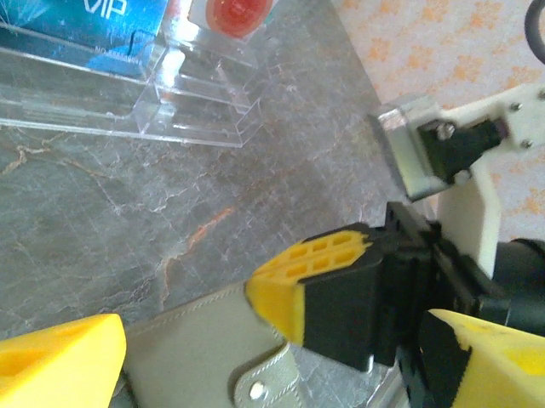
Guess how far pixel (444, 381) is from the lens.
(A) 4.2 cm (B) 15.3 cm (C) 8.0 cm (D) 29.3 cm
C

Verify: pixel (387, 83) has smaller depth from the camera than pixel (496, 136).
(A) No (B) Yes
A

How far do you reckon pixel (496, 136) is from pixel (235, 120)?
(A) 22.2 cm (B) 45.9 cm (C) 5.2 cm (D) 10.8 cm
A

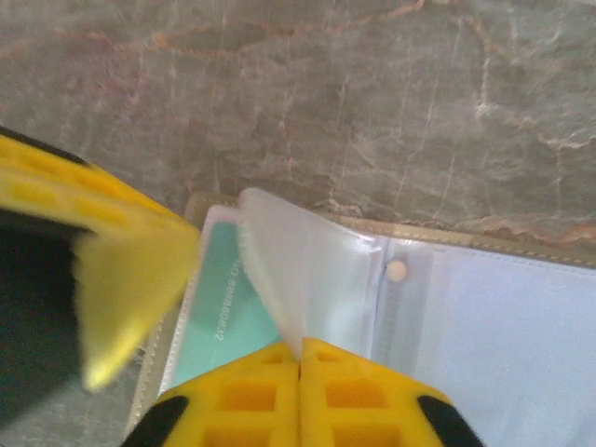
Guess how far pixel (558, 227) is from the lens.
(A) 16.8 cm (B) 25.4 cm (C) 11.1 cm (D) 38.4 cm
C

Verify: pixel (435, 381) has smaller depth from the camera than pixel (180, 386).
(A) No (B) Yes
A

How far do you reckon pixel (465, 371) is from pixel (180, 386)?
(A) 3.9 cm (B) 7.9 cm (C) 1.9 cm
B

